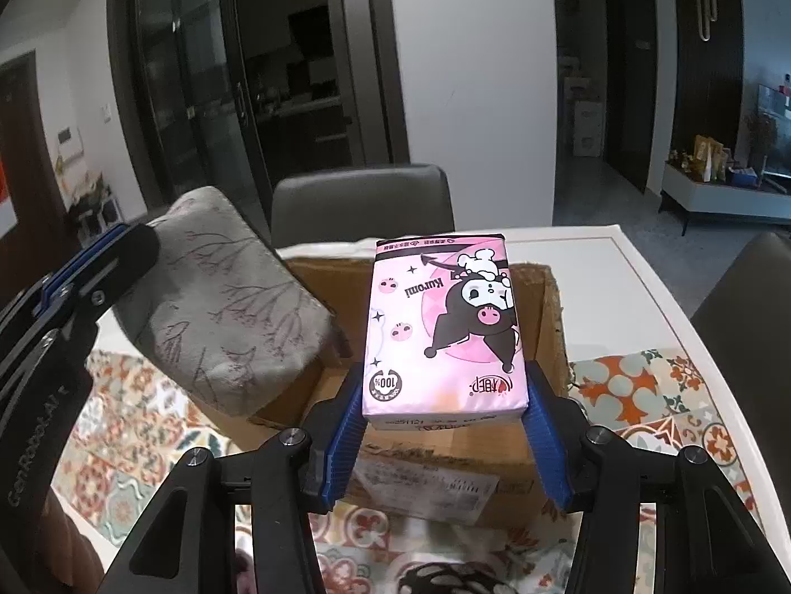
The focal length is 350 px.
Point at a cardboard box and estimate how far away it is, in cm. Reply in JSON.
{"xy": [474, 475], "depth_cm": 13.3}
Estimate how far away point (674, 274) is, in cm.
154.5
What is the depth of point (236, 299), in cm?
12.0
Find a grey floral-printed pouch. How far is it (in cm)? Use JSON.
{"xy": [221, 316], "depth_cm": 11.5}
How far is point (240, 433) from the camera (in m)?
0.173
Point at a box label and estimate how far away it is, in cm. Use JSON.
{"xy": [433, 493], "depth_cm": 16.1}
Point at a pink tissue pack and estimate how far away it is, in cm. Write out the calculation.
Position in the image: (443, 356)
Opposite edges: (366, 337), (517, 326)
Size in pixels = √((517 − 366)² + (337 − 326)²) = 151 px
Real size ≈ 4.9 cm
Distance = focal length × real size / size in pixels = 350 × 4.9 / 151 = 11.4 cm
